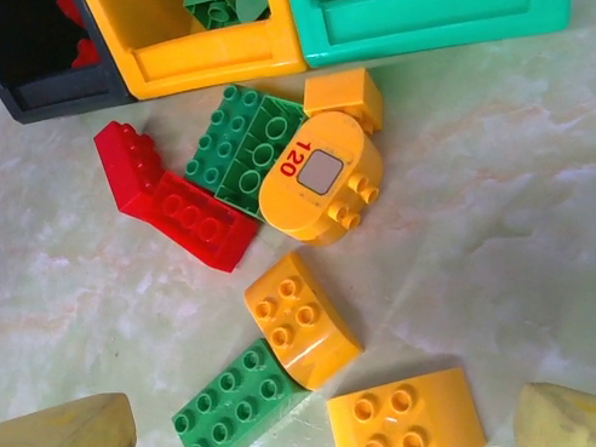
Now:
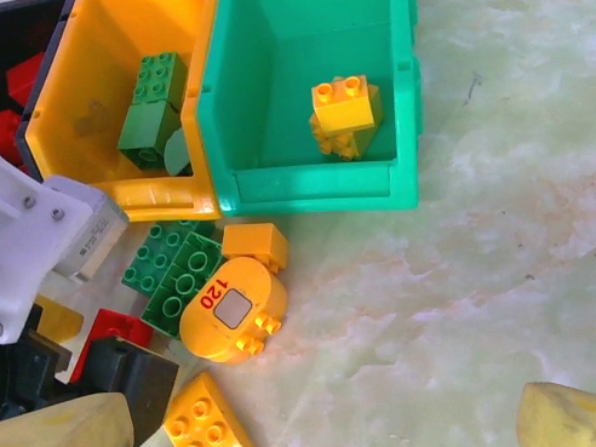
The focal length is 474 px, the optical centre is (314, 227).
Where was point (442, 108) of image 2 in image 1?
out of view
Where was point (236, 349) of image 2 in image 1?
[328, 219]
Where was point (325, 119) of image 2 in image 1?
out of view
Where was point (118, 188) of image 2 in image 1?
[186, 44]
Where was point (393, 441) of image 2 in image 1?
[529, 328]
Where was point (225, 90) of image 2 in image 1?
out of view
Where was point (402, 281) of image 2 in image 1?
[540, 133]
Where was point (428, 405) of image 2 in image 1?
[578, 284]
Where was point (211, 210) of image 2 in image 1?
[293, 59]
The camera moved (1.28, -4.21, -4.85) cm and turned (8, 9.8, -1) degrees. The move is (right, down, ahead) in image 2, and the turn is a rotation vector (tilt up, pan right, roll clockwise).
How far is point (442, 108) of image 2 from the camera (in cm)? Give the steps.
In image 1: out of view, so can't triangulate
Depth ≈ 32.0 cm
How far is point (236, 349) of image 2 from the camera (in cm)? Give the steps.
In image 1: (328, 219)
Lens distortion: small
With the camera's turn undone = (328, 219) rotated by (-8, -9.8, 1) degrees = (246, 285)
Parallax in y = 285 - 349 = -64 px
Pixels from centre = 285 - 227 = 58 px
Depth = (focal length × move down - pixels from centre × move ahead) / parallax = (474 × (-4.21) - 58 × (-4.85)) / (-64) = (-1995.54 - (-281.3)) / (-64) = -1714.24 / (-64) = 26.8 cm
